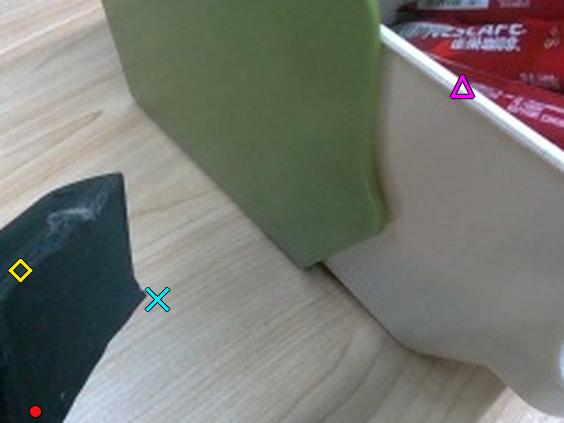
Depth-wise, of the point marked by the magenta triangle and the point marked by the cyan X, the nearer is the point marked by the magenta triangle.
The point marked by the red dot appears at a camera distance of 67 millimeters.
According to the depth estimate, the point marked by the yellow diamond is 65 millimeters from the camera.
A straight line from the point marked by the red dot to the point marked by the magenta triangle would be 76 millimeters long.
